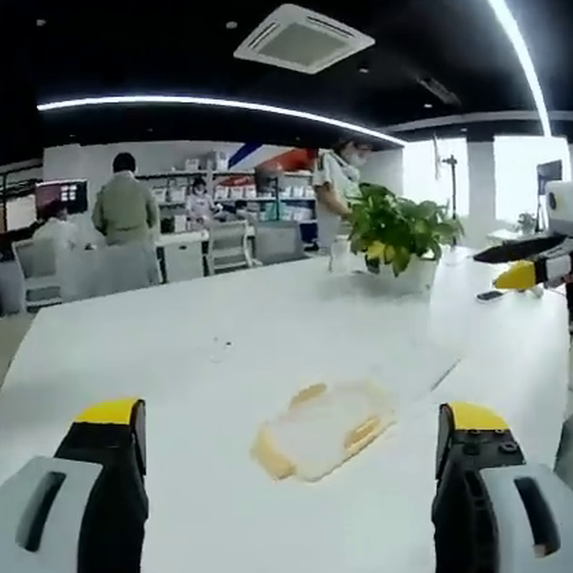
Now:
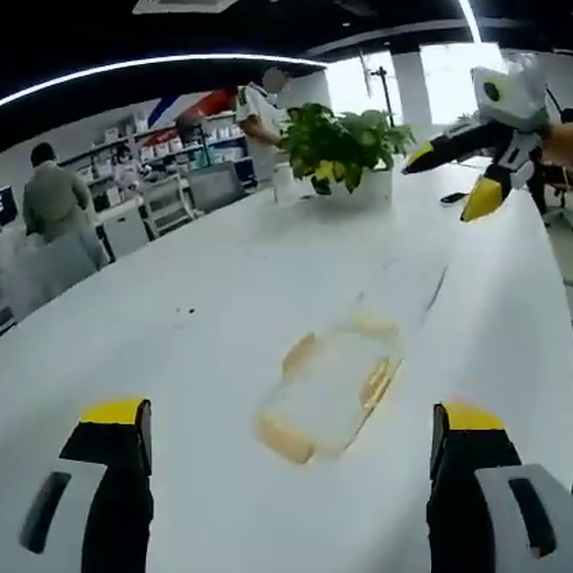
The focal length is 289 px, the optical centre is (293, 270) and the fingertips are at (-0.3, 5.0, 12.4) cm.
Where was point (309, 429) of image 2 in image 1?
[295, 455]
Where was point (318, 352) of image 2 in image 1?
[323, 399]
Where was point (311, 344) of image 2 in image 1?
[320, 391]
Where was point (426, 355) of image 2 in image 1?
[415, 423]
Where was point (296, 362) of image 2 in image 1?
[302, 402]
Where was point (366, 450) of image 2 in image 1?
[341, 484]
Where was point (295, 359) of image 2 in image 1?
[302, 399]
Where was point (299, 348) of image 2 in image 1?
[308, 392]
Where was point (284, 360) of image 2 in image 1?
[292, 398]
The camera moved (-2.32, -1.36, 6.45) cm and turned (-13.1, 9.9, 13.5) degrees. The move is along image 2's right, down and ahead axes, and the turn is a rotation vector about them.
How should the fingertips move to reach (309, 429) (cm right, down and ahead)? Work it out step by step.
In image 1: (295, 455)
Lens distortion: too large to triangulate
Estimated depth ~ 25.1 cm
Right of the camera ~ 1.5 cm
Down from the camera ~ 15.4 cm
Offset = (right, down, depth) - fingertips = (1.5, 15.4, 25.1) - (-0.3, 5.0, 12.4) = (1.8, 10.4, 12.7) cm
If I closed now, would that point be between the fingertips? no
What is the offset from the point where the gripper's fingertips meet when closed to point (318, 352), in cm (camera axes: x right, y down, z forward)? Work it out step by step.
In image 1: (323, 399)
Lens distortion: too large to triangulate
Estimated depth ~ 34.7 cm
Right of the camera ~ 3.0 cm
Down from the camera ~ 10.1 cm
Offset = (right, down, depth) - fingertips = (3.0, 10.1, 34.7) - (-0.3, 5.0, 12.4) = (3.3, 5.1, 22.3) cm
If I closed now, would that point be between the fingertips? no
